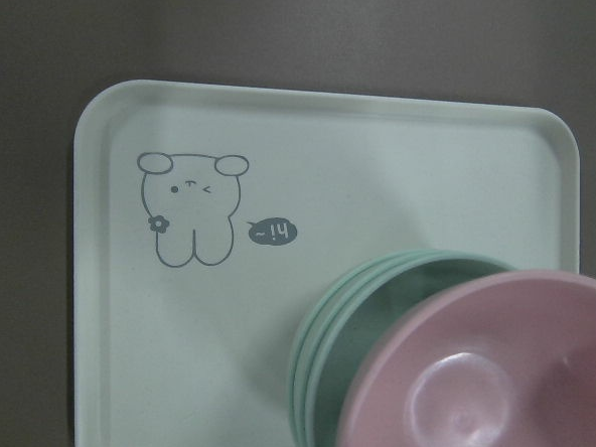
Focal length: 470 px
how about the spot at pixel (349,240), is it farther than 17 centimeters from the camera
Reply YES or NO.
YES.
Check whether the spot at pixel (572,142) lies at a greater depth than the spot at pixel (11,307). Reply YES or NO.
YES.
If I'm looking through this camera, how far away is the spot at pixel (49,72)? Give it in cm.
About 24.5 centimeters.
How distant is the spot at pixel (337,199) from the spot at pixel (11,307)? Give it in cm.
About 18.3 centimeters.
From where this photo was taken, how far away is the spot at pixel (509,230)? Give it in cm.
About 30.4 centimeters.
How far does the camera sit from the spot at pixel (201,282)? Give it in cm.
About 26.1 centimeters.
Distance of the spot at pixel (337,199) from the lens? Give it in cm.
About 27.9 centimeters.
